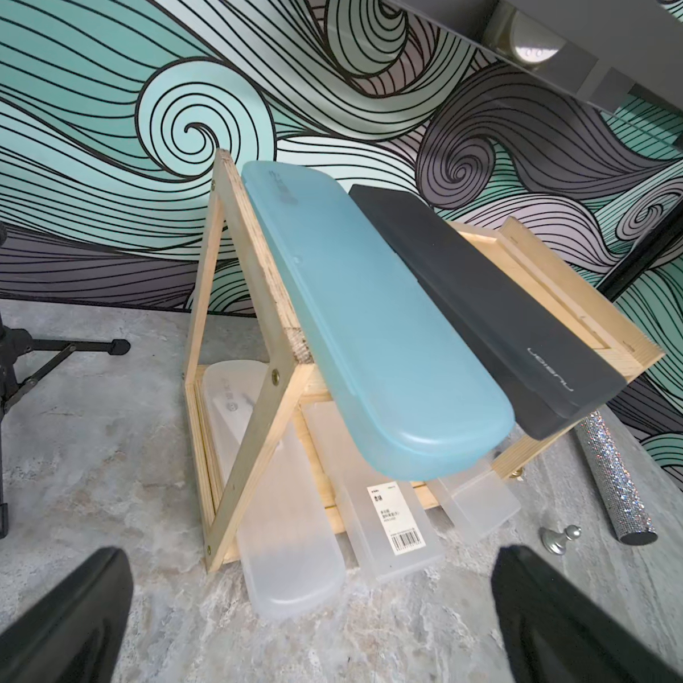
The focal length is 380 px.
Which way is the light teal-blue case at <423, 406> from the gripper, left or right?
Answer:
right
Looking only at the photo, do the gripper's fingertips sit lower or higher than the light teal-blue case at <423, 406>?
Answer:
lower
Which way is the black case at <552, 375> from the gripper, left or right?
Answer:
right
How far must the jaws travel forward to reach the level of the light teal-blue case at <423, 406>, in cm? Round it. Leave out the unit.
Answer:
6
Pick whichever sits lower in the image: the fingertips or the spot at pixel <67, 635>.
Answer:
the spot at pixel <67, 635>
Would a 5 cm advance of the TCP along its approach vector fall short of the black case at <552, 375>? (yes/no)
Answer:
yes
